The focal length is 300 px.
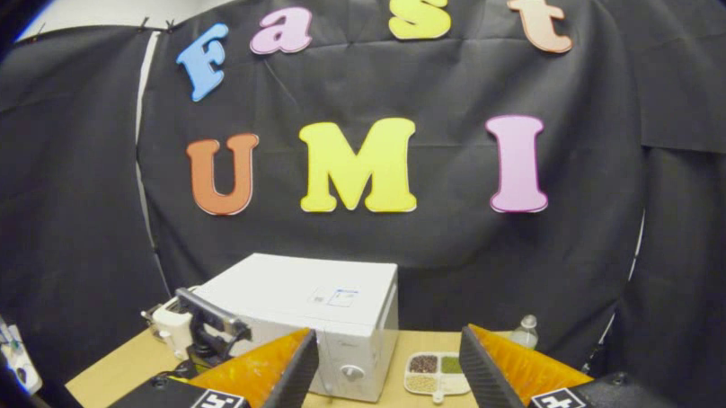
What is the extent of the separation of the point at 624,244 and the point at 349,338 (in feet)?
2.98

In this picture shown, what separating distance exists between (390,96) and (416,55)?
17.2 centimetres

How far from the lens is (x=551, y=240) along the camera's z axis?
707 millimetres

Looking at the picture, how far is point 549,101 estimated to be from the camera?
2.119 feet

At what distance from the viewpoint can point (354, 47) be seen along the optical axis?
2.567 feet

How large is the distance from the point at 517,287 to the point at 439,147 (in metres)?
0.53

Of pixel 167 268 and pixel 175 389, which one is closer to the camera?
pixel 175 389

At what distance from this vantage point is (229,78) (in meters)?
0.88

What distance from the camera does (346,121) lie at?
33.03 inches

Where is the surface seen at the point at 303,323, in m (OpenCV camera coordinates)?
(-0.101, 0.220, 0.427)

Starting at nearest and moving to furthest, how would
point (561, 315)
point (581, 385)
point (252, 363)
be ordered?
point (581, 385) < point (252, 363) < point (561, 315)

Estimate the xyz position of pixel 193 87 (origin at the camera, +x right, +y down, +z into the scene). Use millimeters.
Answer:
(-676, -531, 909)

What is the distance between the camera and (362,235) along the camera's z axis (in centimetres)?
86.8

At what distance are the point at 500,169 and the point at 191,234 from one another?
112.8 cm

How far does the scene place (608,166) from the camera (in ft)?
2.04

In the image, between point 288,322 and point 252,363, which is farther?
point 288,322

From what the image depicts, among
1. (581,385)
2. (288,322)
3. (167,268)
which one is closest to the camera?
(581,385)

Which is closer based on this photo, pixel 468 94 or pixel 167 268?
pixel 468 94

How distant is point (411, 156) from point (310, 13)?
69.4cm

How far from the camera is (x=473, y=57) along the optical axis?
2.286 ft

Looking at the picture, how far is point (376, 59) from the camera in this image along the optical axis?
2.544 feet

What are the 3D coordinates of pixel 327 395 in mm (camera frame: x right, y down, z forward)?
(-82, 448, 470)

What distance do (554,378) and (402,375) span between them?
58.0cm
